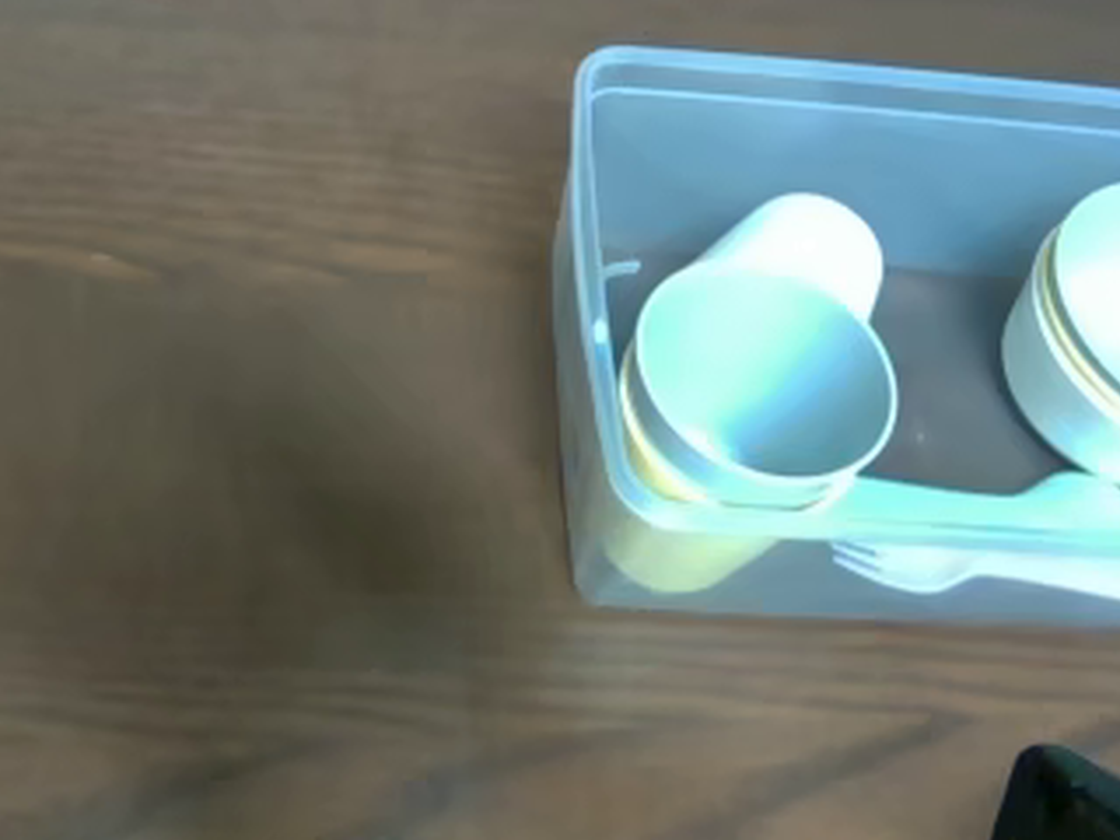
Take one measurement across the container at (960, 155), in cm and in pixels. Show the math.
Real span ~ 19.4 cm
Opposite edges: (1042, 620), (1060, 85)
Span in pixels = sqrt((1060 - 1042)**2 + (620 - 85)**2) = 535 px
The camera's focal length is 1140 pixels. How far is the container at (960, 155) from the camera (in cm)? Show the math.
Distance = focal length * real span / span in pixels = 1140 * 19.4 / 535 = 41.3 cm
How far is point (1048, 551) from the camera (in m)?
0.333
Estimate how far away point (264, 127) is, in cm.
49.5
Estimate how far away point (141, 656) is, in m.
0.374
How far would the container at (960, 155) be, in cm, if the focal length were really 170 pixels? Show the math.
Distance = focal length * real span / span in pixels = 170 * 19.4 / 535 = 6.2 cm
